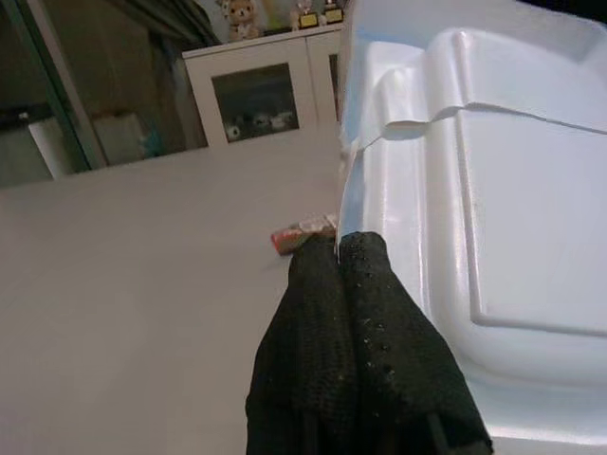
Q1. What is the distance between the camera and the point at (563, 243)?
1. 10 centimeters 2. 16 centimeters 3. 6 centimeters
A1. 1. 10 centimeters

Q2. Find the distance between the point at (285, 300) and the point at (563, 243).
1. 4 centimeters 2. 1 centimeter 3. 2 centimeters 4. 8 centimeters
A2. 4. 8 centimeters

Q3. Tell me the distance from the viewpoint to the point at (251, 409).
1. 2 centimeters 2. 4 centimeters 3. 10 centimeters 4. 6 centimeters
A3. 4. 6 centimeters

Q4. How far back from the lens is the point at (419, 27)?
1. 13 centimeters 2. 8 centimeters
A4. 1. 13 centimeters

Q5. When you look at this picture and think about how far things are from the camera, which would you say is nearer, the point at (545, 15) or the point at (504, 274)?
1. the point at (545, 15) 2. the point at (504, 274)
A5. 2. the point at (504, 274)

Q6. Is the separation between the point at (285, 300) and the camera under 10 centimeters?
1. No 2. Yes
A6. 2. Yes

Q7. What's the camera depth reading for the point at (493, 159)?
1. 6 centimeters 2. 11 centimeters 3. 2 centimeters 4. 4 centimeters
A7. 2. 11 centimeters

